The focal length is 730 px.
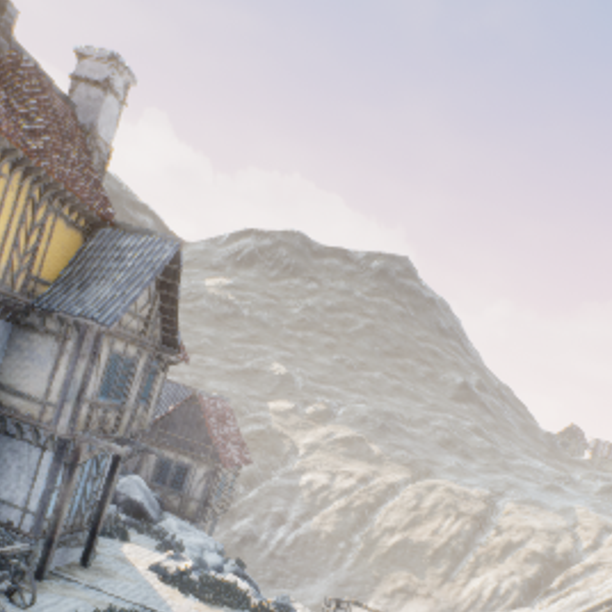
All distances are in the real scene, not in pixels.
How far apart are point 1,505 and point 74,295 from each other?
19.9 feet

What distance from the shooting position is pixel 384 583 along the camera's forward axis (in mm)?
56617

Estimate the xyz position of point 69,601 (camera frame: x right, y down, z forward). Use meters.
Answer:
(-6.07, 7.58, 17.35)

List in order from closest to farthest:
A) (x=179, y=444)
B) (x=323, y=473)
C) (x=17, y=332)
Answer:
1. (x=17, y=332)
2. (x=179, y=444)
3. (x=323, y=473)

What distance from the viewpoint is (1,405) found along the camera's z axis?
18738mm

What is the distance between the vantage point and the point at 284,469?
72.2 meters

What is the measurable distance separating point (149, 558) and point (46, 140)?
1399cm

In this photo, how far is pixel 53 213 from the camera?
61.7 ft

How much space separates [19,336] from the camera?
62.6ft

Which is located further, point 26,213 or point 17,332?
point 17,332

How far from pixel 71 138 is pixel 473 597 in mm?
48337

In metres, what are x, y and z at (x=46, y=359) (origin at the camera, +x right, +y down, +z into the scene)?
(-6.80, 1.48, 18.80)

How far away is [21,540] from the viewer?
18.3 metres

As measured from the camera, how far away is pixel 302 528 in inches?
2416

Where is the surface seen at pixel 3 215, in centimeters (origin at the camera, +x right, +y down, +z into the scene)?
(-680, -190, 1662)

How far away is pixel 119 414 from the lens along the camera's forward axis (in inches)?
833

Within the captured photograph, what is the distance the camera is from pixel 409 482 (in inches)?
3009

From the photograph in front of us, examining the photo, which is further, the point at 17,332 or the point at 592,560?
the point at 592,560

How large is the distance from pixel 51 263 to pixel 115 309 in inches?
86.1

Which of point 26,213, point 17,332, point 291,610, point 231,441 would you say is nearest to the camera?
point 26,213

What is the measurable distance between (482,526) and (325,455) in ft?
60.1

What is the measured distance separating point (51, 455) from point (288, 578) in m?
40.3
